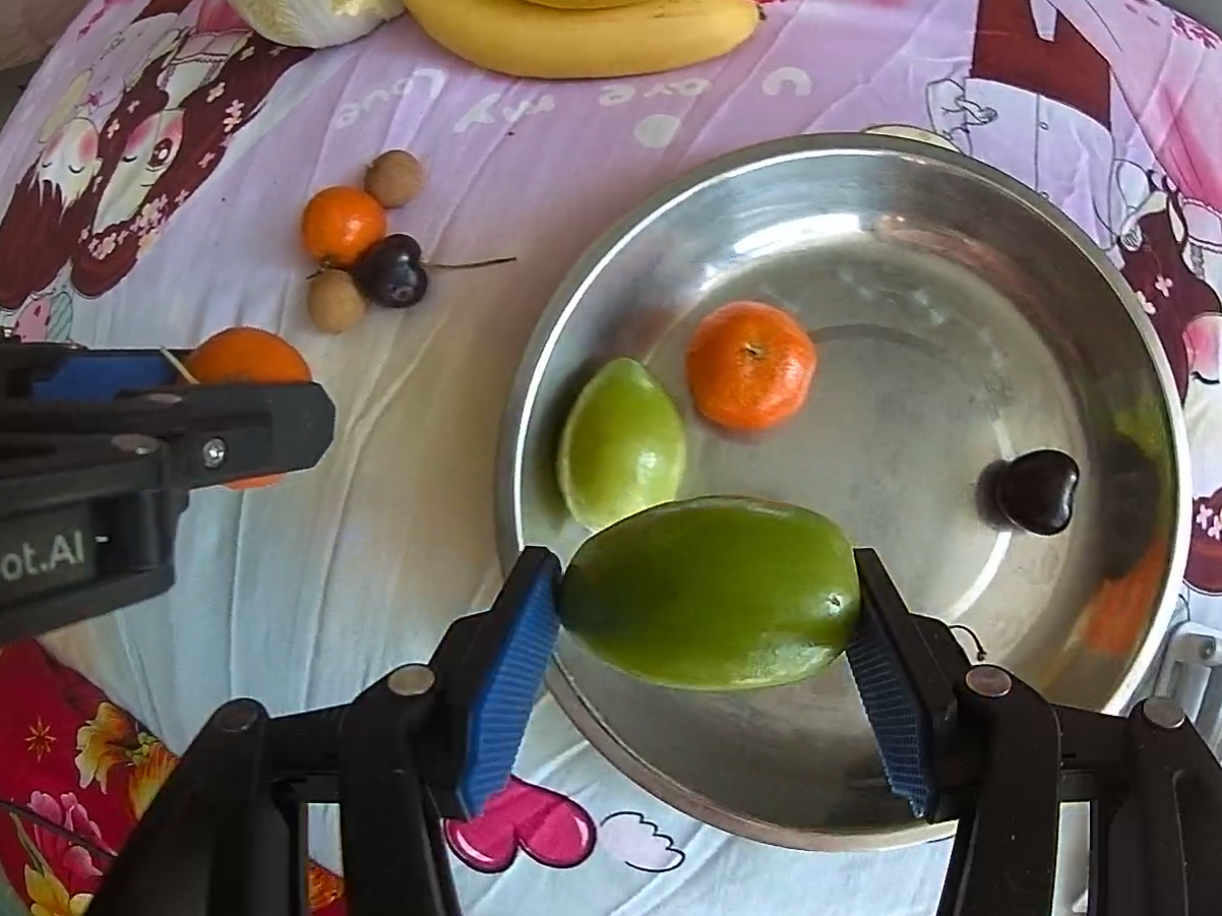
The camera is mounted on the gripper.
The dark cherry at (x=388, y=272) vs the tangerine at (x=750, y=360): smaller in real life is the dark cherry.
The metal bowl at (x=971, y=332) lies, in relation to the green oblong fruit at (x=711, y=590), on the right side of it in the image.
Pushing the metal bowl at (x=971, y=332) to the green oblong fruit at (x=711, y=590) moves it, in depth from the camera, closer
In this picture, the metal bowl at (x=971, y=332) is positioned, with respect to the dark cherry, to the right.
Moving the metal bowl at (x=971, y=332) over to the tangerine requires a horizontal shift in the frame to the left.
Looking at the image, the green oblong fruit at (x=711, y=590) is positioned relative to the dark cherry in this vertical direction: down.
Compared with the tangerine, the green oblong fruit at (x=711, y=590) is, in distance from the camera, closer.
